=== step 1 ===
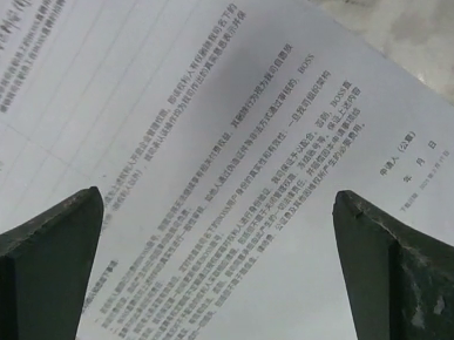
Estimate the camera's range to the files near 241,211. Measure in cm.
22.1cm
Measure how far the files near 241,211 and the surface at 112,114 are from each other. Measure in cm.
7.5cm
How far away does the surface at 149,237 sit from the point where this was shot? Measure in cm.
22.9cm
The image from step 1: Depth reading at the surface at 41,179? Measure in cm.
22.4cm
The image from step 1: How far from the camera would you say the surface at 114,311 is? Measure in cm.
24.3cm
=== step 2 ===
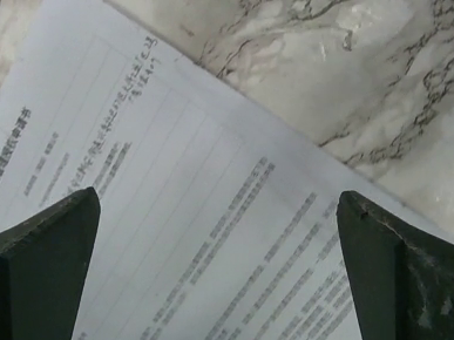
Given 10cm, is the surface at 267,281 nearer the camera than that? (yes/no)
no
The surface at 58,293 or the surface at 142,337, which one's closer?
the surface at 58,293
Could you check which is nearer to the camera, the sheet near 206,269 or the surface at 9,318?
the surface at 9,318
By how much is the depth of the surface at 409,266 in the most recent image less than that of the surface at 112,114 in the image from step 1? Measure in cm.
12.1cm
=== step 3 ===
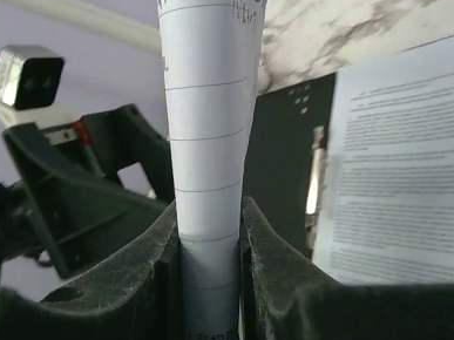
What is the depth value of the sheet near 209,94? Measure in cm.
9.8cm
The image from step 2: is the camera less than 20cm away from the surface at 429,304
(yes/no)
yes
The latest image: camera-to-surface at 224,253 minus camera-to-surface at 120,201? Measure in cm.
-16.9cm
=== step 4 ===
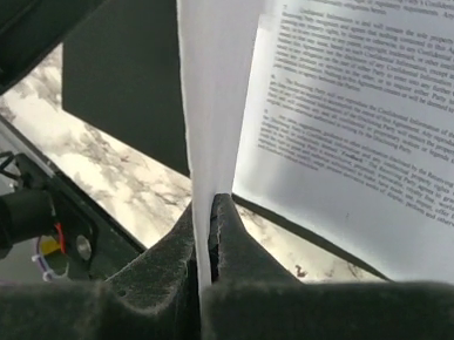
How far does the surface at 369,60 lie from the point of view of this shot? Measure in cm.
27.1cm
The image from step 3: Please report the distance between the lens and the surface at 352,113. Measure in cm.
48.6cm
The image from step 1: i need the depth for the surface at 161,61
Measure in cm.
20.2cm
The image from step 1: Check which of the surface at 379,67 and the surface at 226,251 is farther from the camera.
the surface at 226,251
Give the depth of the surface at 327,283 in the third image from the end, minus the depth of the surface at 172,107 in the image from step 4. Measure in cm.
-17.3cm
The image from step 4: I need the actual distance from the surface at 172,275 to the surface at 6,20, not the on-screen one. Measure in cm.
20.7cm
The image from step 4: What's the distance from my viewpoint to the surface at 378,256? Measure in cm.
29.4cm
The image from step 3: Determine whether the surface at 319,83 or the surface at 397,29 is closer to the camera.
the surface at 397,29
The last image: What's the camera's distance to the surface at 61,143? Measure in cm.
55.8cm
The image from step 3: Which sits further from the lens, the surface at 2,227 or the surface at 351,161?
the surface at 351,161
